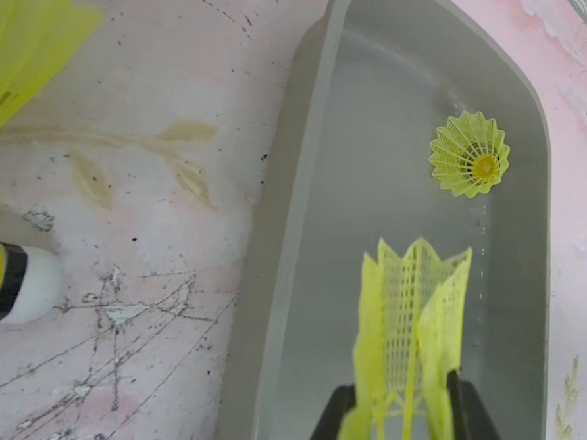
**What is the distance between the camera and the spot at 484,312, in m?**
0.370

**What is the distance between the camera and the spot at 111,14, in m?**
0.219

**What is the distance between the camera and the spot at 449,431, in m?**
0.085

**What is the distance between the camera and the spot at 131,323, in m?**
0.228

